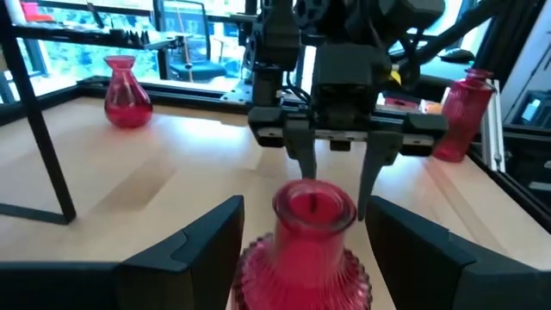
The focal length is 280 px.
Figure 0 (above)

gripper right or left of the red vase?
Right
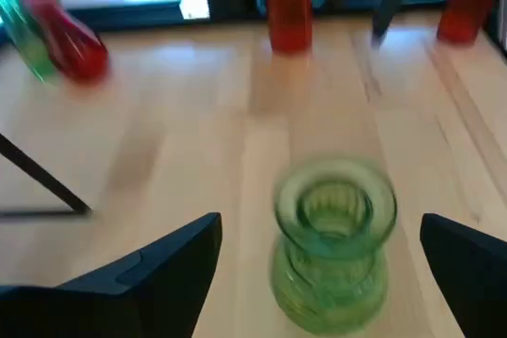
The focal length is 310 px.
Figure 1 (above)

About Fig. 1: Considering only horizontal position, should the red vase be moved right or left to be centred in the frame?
Right
